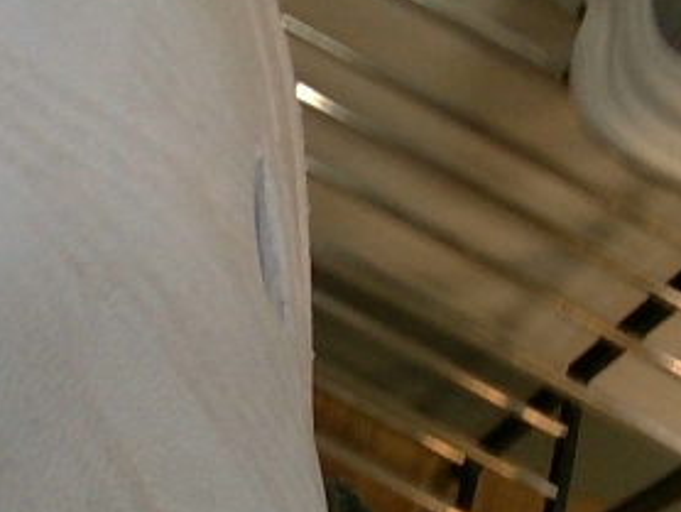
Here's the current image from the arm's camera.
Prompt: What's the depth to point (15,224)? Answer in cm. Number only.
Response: 6

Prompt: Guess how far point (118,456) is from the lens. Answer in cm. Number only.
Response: 6

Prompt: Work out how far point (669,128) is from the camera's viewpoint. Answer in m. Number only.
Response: 0.38

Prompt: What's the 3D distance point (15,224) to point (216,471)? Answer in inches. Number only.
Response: 1

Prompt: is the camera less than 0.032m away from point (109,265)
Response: no

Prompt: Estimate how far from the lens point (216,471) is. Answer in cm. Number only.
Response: 7

